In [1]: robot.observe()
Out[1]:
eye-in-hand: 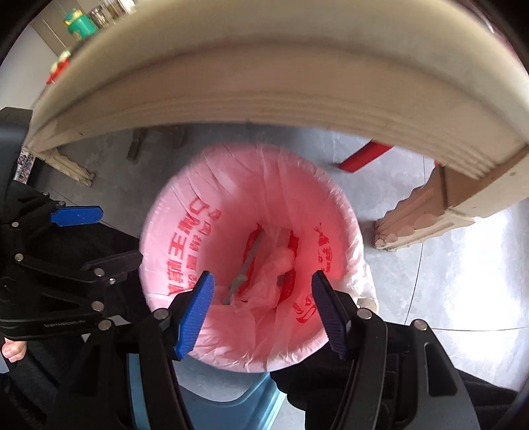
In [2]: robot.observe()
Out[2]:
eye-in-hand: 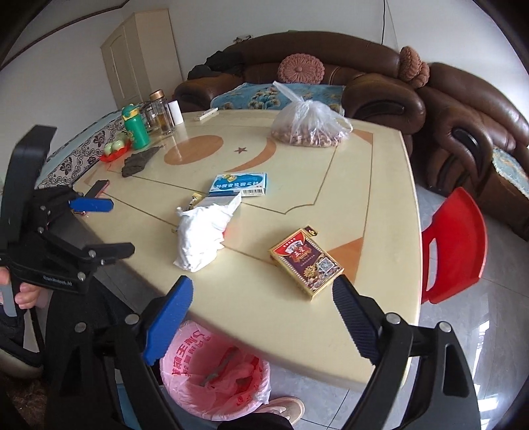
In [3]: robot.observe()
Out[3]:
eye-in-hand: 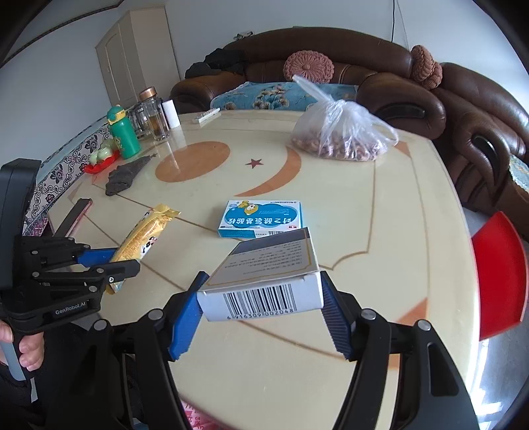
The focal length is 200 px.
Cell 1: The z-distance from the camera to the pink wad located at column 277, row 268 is 386mm.
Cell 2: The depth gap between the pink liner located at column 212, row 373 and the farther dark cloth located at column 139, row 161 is 99mm.
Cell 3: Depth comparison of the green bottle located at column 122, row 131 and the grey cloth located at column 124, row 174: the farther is the green bottle.
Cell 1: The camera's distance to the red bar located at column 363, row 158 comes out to 404mm.
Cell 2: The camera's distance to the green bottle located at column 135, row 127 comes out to 643mm.
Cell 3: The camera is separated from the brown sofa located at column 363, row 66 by 1007mm.
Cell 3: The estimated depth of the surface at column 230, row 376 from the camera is 163mm.
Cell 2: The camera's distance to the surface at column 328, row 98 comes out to 1001mm.
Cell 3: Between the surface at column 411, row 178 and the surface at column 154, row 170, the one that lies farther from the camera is the surface at column 154, row 170.
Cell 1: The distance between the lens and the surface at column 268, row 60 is 73mm.
